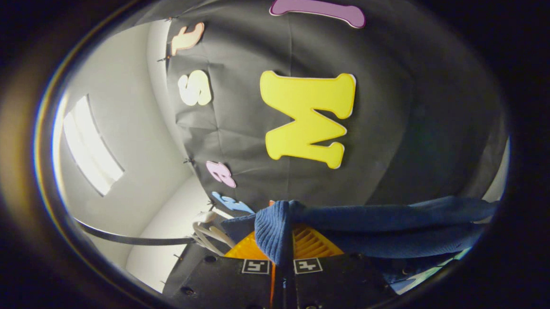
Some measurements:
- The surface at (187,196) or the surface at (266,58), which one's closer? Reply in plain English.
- The surface at (266,58) is closest.
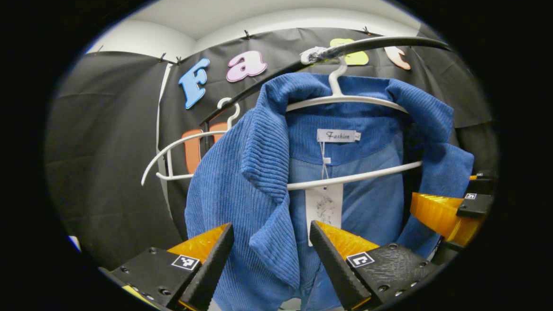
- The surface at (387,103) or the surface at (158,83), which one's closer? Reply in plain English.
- The surface at (387,103) is closest.
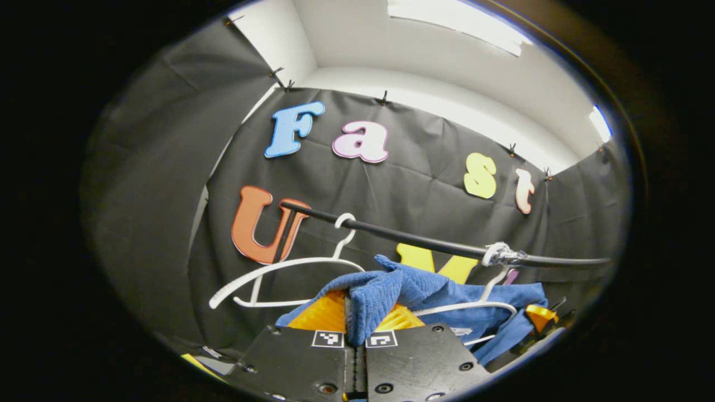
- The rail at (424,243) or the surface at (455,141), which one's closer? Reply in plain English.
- The rail at (424,243) is closest.
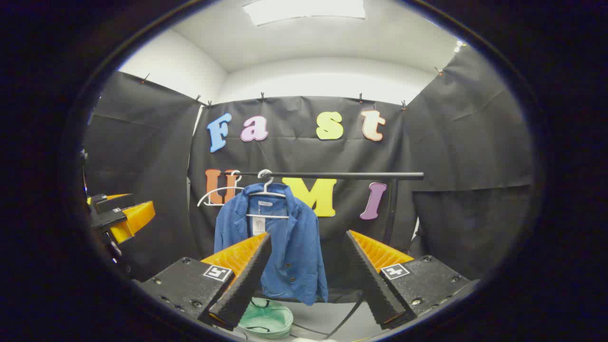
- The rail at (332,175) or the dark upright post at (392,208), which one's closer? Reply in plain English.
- The dark upright post is closest.
